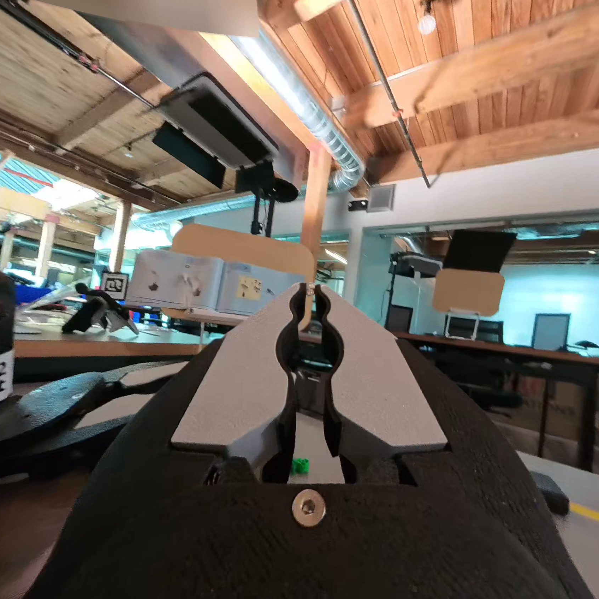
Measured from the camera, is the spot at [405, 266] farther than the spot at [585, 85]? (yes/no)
no
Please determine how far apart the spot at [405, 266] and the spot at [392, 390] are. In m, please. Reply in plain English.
It comes to 1.74 metres.
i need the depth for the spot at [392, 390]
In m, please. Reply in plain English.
Around 0.07 metres.
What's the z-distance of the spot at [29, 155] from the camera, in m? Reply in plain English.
The camera is 4.96 metres from the spot at [29, 155].
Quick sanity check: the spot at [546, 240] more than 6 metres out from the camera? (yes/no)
no
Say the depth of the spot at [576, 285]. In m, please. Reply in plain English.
Approximately 2.92 metres.
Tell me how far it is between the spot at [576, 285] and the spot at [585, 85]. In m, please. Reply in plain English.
Roughly 1.93 metres.
